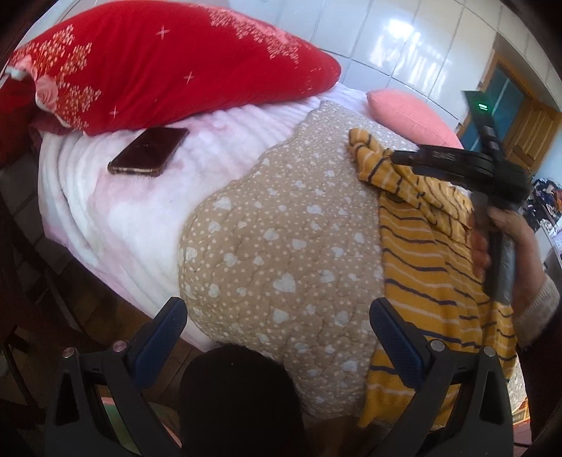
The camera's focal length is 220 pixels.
farther from camera: point [225, 105] or point [409, 235]?
(a) point [409, 235]
(b) point [225, 105]
Answer: (b)
Give me the depth of point [257, 186].
(a) 7.2 cm
(b) 3.9 cm
(c) 13.2 cm
(d) 24.1 cm
Answer: (d)
Tell me if point [338, 271] is nearer to the camera than 10 cm.
(a) No
(b) Yes
Answer: (a)
Depth to point [263, 94], please.
(a) 39.4 cm
(b) 86.5 cm
Answer: (a)
Is the separation between point [308, 116] and the camera under 20 cm?
(a) Yes
(b) No
Answer: (b)
Quick check: how far is point [257, 186] from point [225, 105]?
(a) 25.2 cm
(b) 13.1 cm
Answer: (a)
